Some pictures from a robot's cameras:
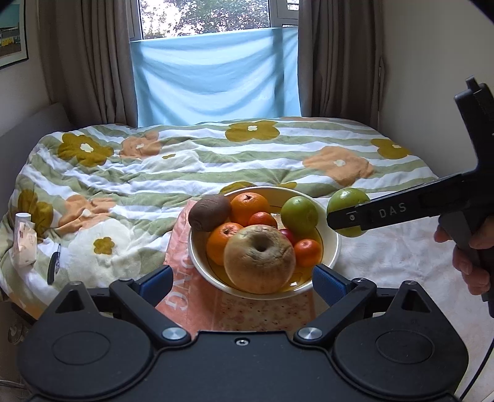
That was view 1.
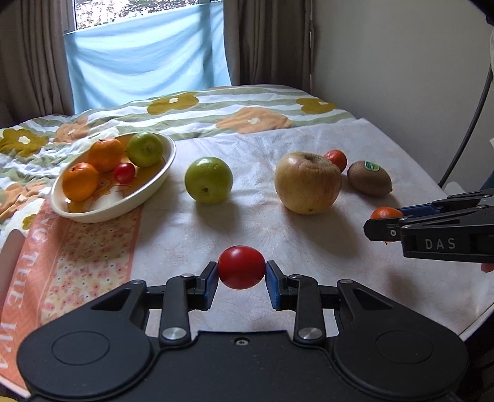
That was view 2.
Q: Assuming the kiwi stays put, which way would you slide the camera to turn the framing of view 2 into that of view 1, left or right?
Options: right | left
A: right
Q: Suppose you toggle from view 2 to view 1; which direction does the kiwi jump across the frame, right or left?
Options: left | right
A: left
